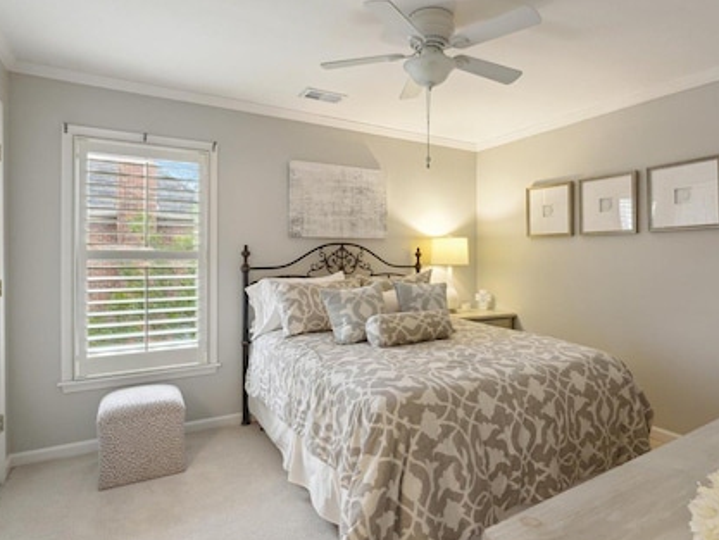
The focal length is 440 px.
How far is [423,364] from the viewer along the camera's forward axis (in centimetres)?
223

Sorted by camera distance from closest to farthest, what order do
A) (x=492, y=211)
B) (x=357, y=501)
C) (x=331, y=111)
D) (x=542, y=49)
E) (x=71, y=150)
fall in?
(x=357, y=501) < (x=542, y=49) < (x=71, y=150) < (x=331, y=111) < (x=492, y=211)

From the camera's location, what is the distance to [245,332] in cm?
370

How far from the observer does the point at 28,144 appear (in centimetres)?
301

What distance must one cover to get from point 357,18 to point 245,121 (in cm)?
164

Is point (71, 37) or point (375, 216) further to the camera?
point (375, 216)

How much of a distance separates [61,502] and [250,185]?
8.10 feet

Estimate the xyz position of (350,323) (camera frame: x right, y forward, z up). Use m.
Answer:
(-0.05, 2.92, -0.36)

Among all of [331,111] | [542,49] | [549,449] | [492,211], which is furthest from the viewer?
[492,211]

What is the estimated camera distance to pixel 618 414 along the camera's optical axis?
2.26 metres

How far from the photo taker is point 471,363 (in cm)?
223

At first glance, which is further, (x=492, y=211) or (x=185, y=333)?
(x=492, y=211)

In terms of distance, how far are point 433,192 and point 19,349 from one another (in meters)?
3.74

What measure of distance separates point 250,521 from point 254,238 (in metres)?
2.15

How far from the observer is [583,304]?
3752mm

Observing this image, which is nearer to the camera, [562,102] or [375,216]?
[562,102]

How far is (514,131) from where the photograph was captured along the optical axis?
4.37m

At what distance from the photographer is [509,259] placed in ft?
14.8

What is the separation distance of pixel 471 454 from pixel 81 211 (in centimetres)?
302

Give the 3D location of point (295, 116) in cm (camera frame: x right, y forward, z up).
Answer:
(-55, 386, 135)

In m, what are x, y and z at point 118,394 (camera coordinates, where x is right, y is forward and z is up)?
(-1.60, 2.97, -0.82)

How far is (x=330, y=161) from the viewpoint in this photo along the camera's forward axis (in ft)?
13.3

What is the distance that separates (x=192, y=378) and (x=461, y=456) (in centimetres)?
246
